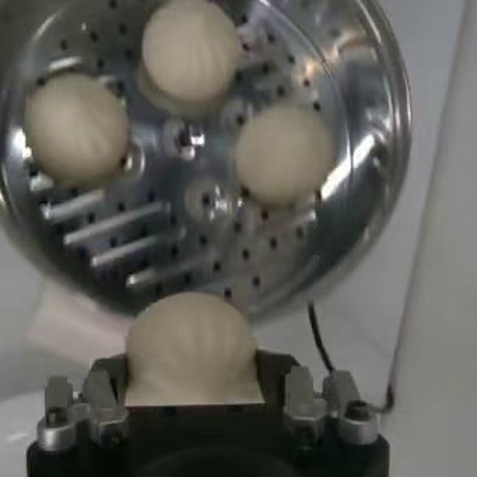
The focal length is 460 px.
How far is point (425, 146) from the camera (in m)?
0.563
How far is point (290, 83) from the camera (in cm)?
37.5
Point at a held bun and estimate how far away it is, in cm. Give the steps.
Position in the image: (192, 346)
Endpoints: (126, 350), (257, 347)
Apparent size = sqrt((257 - 126)^2 + (350 - 347)^2) = 131 px
Physical size: about 6.7 cm
Distance = focal length * physical size / apparent size = 460 * 6.7 / 131 = 23.5 cm
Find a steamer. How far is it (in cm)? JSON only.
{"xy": [6, 210], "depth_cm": 27.6}
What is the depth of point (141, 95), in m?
0.365
